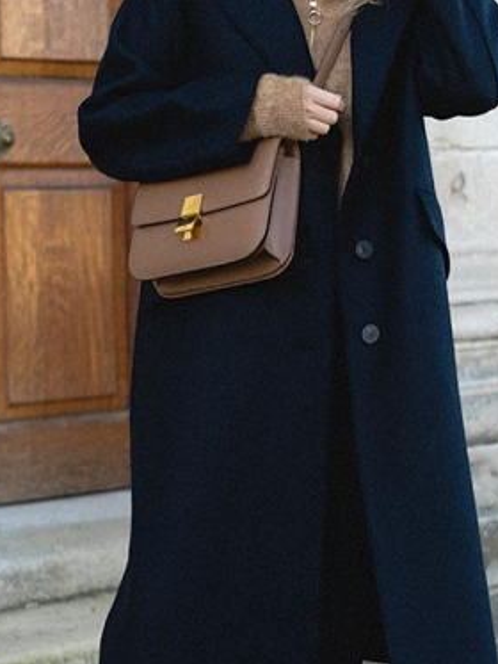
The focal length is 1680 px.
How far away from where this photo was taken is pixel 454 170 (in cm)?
507

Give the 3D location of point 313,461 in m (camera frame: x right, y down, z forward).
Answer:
(0.09, 0.19, 2.43)

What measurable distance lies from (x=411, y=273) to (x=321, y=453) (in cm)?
29

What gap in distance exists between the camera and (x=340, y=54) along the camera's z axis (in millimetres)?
2468

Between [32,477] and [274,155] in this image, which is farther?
[32,477]

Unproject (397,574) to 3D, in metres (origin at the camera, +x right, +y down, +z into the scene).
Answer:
(0.21, 0.35, 2.42)

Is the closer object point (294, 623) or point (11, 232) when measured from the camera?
point (294, 623)

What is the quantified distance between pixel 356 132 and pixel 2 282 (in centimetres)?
253

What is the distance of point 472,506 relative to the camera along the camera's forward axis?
8.28ft

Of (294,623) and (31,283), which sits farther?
(31,283)

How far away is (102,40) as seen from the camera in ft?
16.2

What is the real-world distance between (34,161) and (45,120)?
121 millimetres

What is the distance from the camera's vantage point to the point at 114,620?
8.21 feet

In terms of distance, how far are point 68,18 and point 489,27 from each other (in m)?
2.55

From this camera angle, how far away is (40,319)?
16.0 feet

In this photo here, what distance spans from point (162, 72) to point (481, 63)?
47cm

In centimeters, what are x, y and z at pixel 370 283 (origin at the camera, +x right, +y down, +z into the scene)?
(18, -7, 244)

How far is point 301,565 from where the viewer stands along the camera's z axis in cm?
243

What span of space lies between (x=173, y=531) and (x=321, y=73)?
27.3 inches

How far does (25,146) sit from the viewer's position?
4815 mm

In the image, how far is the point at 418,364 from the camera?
246cm
